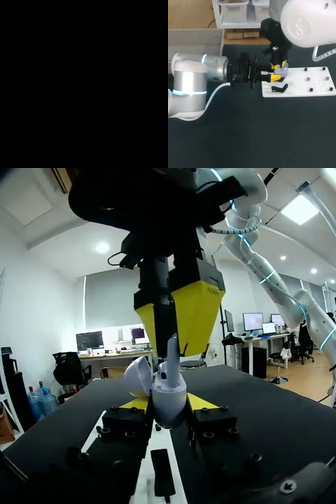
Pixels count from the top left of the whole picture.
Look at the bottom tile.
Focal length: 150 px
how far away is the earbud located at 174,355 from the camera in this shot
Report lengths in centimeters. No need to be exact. 9
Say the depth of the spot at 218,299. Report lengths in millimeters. 74
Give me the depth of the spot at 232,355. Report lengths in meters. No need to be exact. 2.79
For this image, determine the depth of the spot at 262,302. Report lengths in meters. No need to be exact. 2.99
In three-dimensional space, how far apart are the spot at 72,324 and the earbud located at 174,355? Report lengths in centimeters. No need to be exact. 327
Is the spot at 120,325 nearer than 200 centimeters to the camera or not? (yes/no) no
